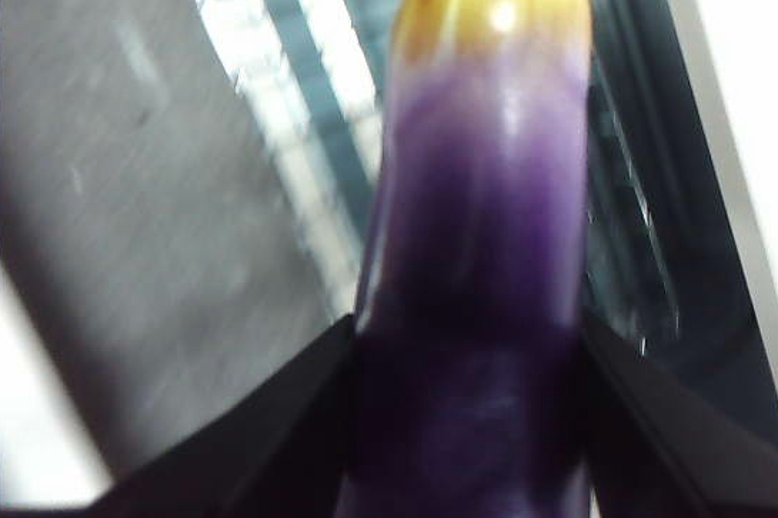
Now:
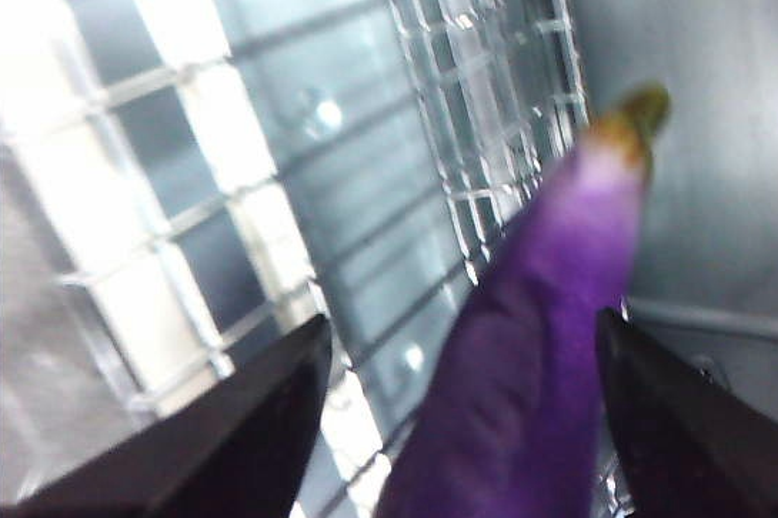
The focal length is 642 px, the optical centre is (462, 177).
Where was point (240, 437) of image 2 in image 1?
on the gripper
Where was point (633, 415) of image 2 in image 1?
on the gripper
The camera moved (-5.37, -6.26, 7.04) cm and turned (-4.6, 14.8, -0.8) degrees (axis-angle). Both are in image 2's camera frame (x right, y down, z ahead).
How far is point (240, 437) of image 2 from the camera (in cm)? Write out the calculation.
Match in image 1: it moves with the camera, so can't triangulate
Depth ≈ 8.3 cm
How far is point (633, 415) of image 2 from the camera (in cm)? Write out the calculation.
Match in image 1: it moves with the camera, so can't triangulate
Depth ≈ 10.0 cm
